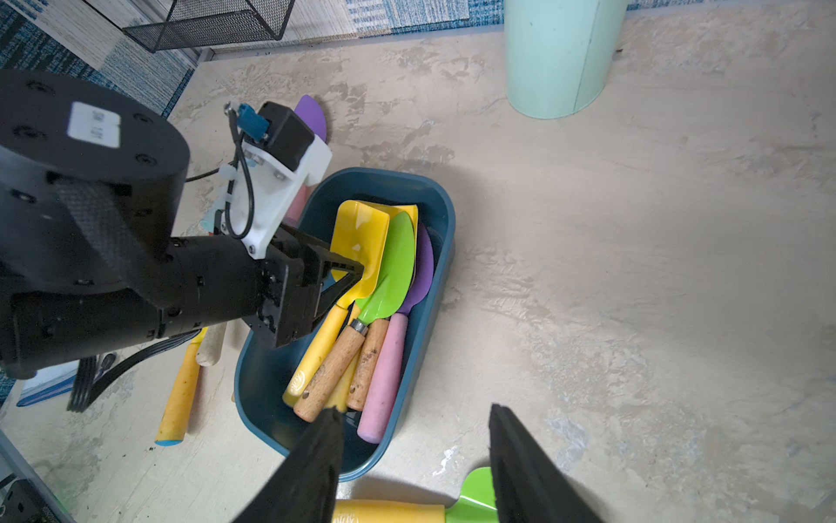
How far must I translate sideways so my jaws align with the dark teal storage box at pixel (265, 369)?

14.7 cm left

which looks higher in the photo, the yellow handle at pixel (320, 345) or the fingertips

the yellow handle at pixel (320, 345)

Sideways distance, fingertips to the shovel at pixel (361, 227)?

5.2 cm left

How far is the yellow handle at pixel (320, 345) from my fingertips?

roughly 22.0 cm

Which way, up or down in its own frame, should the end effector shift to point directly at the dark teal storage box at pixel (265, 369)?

down

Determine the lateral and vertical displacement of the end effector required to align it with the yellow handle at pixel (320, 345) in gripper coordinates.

9.3 cm left; 11.5 cm down

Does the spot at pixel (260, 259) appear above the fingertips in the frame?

yes

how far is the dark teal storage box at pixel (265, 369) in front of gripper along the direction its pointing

roughly 15.1 cm

